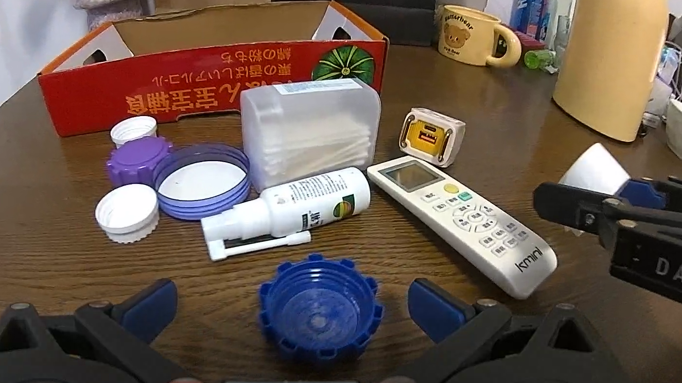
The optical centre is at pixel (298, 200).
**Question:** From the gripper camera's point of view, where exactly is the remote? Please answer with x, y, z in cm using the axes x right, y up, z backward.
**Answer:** [9.6, -1.5, -19.2]

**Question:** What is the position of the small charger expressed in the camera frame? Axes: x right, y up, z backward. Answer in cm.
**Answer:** [9.9, 4.2, -24.4]

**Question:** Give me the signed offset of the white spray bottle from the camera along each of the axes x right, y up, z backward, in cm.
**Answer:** [0.1, -0.9, -19.6]

